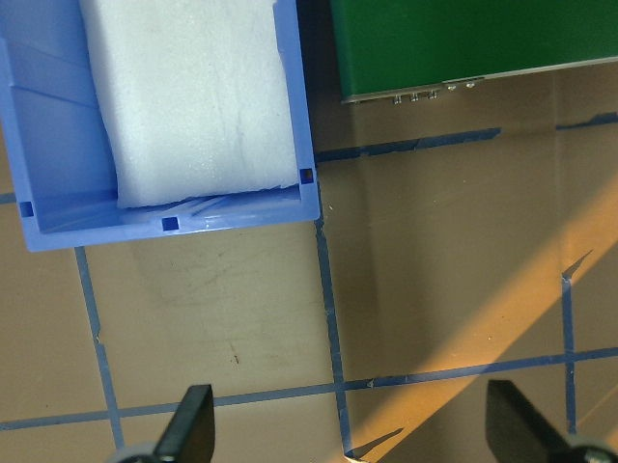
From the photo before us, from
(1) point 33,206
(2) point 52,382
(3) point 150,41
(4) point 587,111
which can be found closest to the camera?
(1) point 33,206

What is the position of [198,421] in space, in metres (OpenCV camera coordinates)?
(-0.032, 0.054, 0.128)

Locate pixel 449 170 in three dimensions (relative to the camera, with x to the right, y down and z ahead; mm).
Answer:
(131, -60, 427)

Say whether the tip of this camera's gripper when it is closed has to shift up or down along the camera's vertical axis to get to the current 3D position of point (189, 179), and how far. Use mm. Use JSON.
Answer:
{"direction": "up", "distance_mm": 105}

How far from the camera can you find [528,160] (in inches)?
16.79

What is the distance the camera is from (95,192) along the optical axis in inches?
14.42

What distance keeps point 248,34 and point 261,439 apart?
39.5 cm

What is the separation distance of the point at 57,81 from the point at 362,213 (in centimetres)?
27.7

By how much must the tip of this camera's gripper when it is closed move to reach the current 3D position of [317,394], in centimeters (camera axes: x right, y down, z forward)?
(-0.7, 10.8, 30.2)

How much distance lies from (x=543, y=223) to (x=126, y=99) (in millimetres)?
402

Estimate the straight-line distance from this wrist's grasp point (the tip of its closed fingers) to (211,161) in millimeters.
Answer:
280

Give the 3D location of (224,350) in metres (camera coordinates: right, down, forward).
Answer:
(-0.088, 0.119, 0.453)

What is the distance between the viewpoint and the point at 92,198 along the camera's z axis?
1.186 ft

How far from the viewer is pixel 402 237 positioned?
0.44 metres

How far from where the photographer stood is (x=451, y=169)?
42.7 centimetres

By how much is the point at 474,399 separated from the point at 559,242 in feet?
0.60

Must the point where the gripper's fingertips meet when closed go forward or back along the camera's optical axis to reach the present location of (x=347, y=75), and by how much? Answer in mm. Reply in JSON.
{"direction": "forward", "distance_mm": 191}

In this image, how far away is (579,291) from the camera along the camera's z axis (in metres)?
0.45

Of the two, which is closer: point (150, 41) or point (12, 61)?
point (12, 61)

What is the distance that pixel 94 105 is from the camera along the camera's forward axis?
1.263ft

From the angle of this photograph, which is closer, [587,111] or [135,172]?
[135,172]

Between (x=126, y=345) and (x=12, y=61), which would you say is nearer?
(x=12, y=61)

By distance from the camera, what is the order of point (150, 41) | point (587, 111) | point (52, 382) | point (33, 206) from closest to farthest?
point (33, 206) → point (150, 41) → point (587, 111) → point (52, 382)

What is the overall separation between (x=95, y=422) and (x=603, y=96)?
597 mm

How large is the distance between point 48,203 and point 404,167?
0.30 metres

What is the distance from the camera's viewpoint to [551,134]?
423 millimetres

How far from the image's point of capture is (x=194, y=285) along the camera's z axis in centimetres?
44.2
